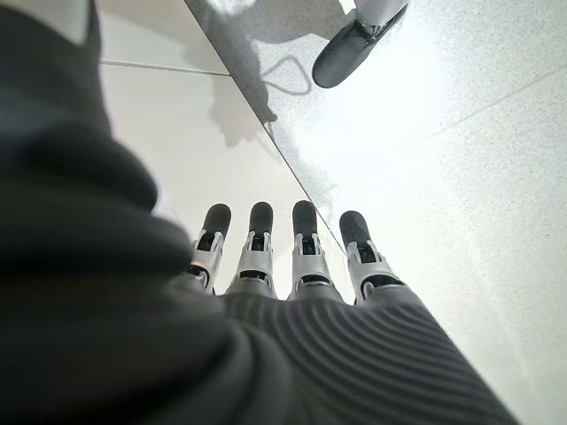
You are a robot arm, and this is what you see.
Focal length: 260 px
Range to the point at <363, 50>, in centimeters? 41.7
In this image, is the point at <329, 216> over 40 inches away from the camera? No
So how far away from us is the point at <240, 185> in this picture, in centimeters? 28.6
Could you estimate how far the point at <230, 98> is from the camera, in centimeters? 38.0
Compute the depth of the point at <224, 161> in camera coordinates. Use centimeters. 28.1
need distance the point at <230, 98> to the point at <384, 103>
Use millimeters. 276
